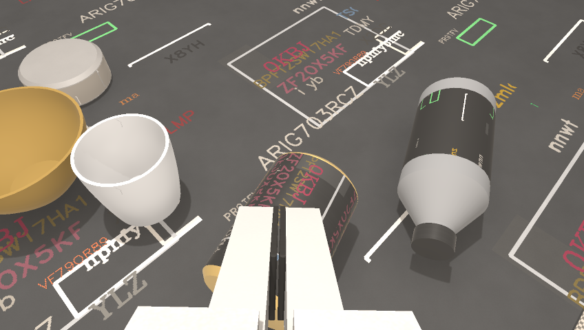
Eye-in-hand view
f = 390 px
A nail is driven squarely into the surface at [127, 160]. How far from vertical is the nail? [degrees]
83 degrees
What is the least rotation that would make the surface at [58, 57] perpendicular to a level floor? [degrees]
90 degrees
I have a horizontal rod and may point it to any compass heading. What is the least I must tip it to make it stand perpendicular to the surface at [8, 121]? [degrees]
26 degrees
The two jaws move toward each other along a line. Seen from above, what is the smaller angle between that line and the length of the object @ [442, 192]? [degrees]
70 degrees
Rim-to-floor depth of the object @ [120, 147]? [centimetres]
6.8 cm
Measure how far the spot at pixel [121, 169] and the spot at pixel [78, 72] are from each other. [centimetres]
13.2 cm
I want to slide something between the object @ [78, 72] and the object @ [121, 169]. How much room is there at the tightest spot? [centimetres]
11.5 cm
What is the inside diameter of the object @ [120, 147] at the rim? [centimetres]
6.7 cm
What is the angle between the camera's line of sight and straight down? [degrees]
37 degrees
